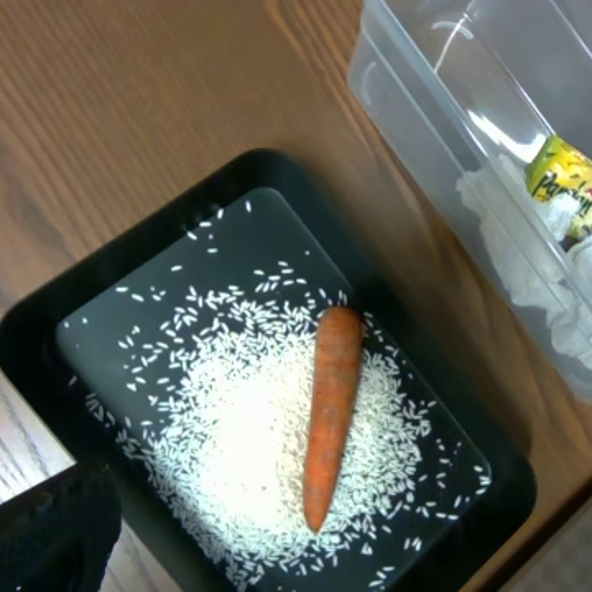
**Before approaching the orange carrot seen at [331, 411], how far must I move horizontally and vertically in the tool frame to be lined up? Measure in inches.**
It's 1 in to the left and 5 in down.

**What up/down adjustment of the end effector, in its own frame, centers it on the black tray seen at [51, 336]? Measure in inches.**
The up/down offset of the black tray seen at [51, 336] from the tool axis, in gripper coordinates, is 3 in down.

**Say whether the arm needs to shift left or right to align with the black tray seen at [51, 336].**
Left!

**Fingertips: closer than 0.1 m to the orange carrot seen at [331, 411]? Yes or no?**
no

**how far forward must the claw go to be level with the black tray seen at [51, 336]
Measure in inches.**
Close to 7 in.

